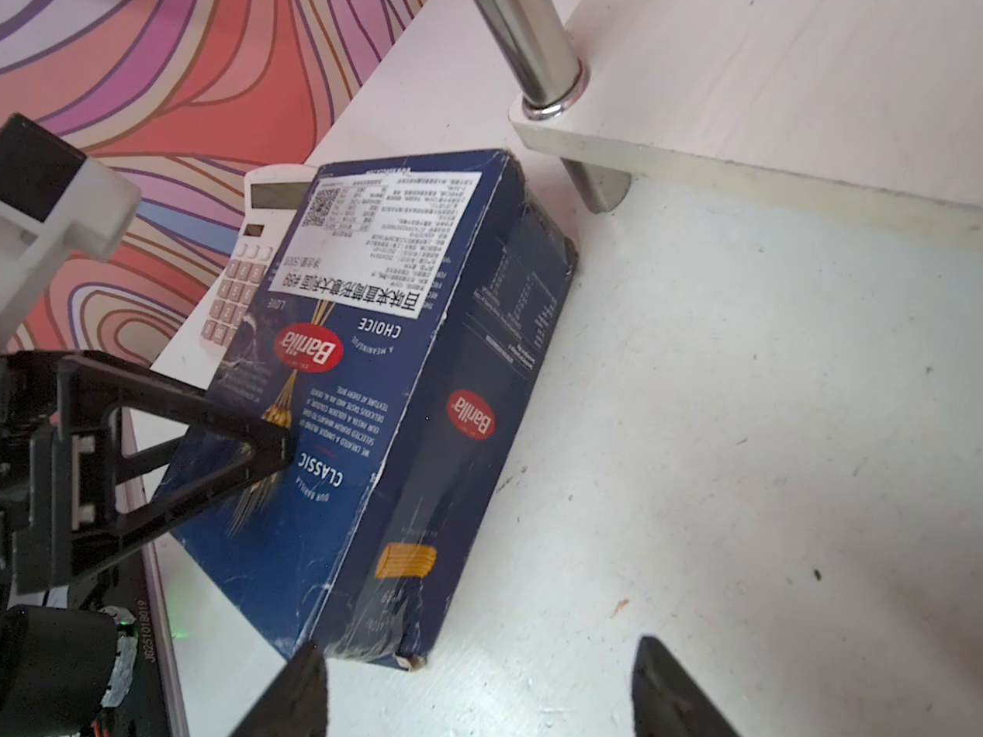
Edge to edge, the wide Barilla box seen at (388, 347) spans 0.155 m.
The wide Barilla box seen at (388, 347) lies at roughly 0.210 m from the camera.
